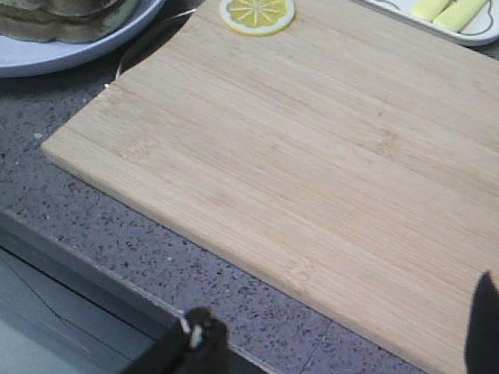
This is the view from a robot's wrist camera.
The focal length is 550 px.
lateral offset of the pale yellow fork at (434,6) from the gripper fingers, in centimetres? Right by 7.8 cm
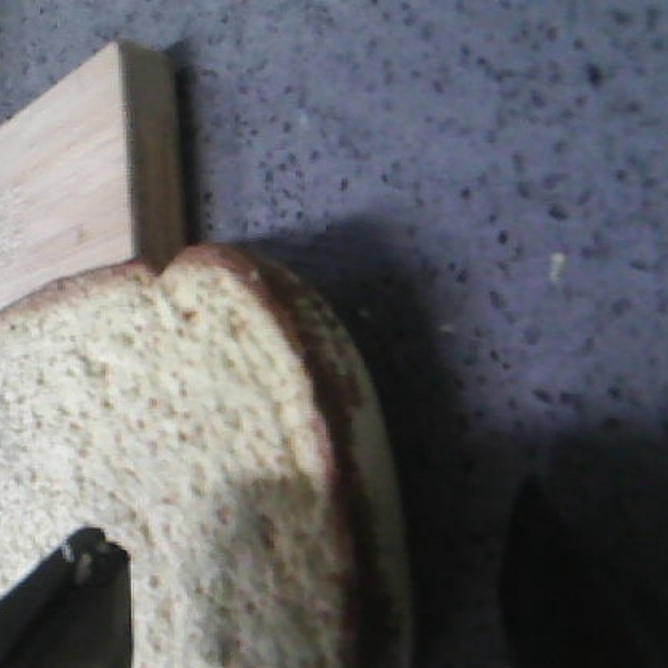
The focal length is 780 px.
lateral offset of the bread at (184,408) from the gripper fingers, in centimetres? Left by 2.4 cm
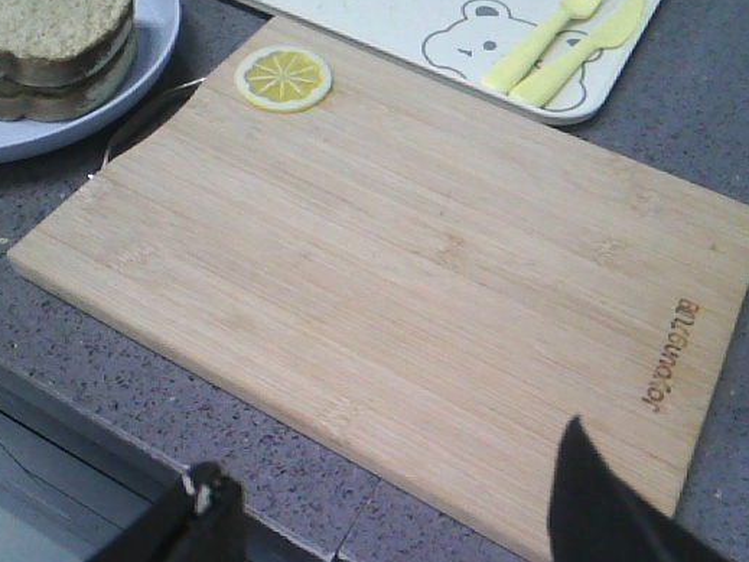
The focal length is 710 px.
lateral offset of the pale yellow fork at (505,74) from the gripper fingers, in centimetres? Right by 7.6 cm
